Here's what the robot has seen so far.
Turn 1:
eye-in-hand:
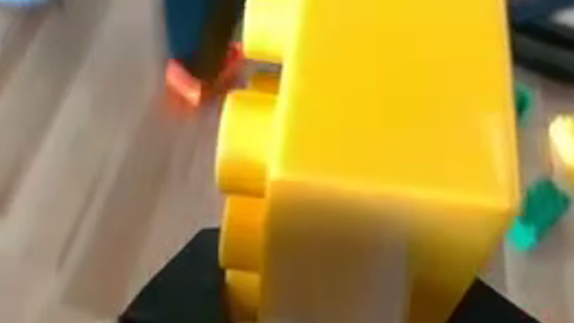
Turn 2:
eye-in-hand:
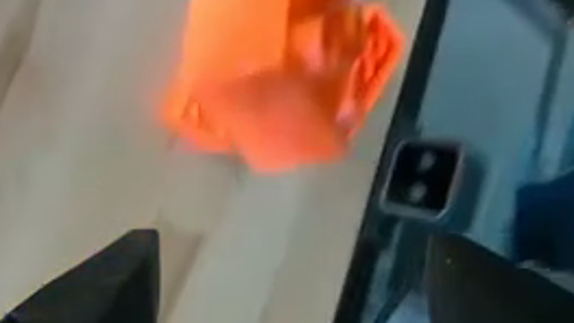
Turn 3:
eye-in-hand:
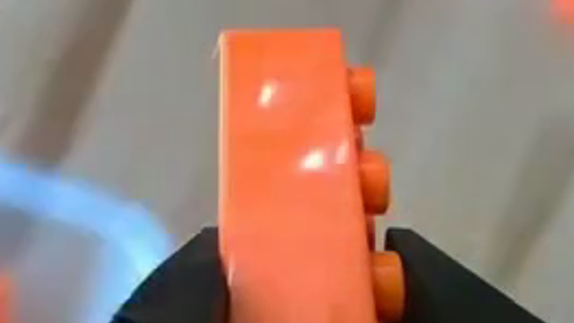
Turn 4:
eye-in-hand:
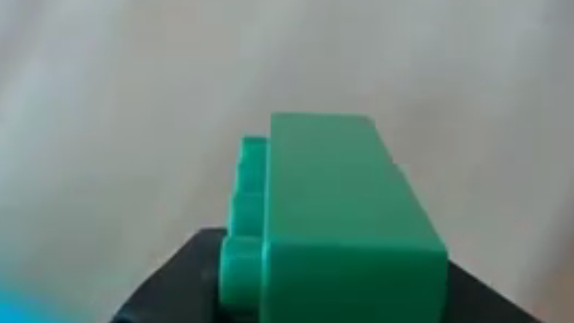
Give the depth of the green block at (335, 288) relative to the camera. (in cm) 7.5 centimeters
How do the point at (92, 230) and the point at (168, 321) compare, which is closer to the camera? The point at (168, 321)
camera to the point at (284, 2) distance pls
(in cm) 29.0 centimeters
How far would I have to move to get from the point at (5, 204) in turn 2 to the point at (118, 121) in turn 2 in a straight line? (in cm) 6.2 centimeters
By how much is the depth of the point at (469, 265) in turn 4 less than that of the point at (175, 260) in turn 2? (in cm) 4.8 centimeters
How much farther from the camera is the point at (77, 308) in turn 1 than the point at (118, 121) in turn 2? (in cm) 11.6 centimeters
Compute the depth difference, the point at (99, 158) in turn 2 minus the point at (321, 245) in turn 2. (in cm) -9.1 centimeters
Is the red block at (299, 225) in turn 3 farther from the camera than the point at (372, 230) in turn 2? No
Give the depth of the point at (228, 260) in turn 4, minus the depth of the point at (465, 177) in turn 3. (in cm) -23.2 centimeters
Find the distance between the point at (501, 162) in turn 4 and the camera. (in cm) 29.1 centimeters
